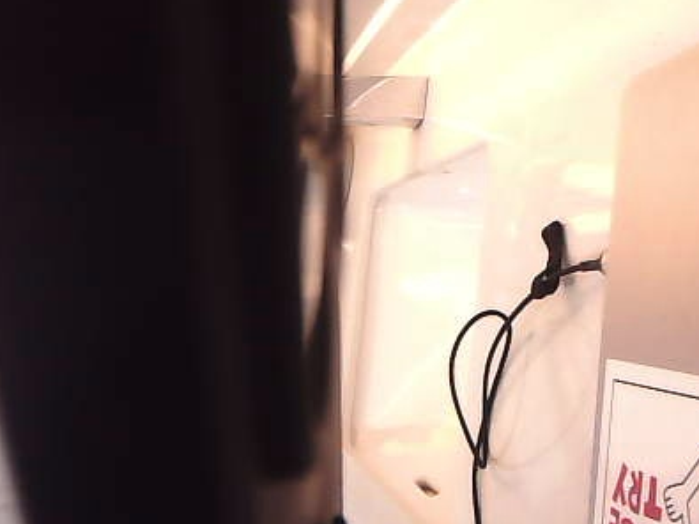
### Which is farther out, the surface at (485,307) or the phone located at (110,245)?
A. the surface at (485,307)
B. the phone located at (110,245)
A.

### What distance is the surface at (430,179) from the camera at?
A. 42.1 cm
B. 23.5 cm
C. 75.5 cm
C.

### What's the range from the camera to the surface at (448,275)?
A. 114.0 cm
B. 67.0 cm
B.

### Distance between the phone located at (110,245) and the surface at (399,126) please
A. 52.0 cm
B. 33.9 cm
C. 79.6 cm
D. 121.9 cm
C.

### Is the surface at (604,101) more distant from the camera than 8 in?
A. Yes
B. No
A.

